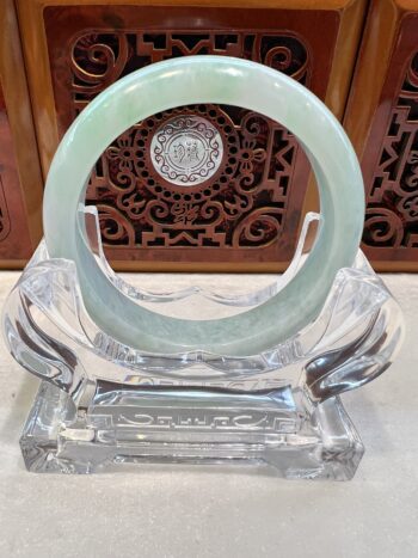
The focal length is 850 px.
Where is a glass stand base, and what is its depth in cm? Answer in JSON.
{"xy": [190, 431], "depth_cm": 20.4}
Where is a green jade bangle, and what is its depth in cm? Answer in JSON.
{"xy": [186, 92], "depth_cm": 18.3}
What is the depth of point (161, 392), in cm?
20.6
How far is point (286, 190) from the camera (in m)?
0.267
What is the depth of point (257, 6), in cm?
23.1
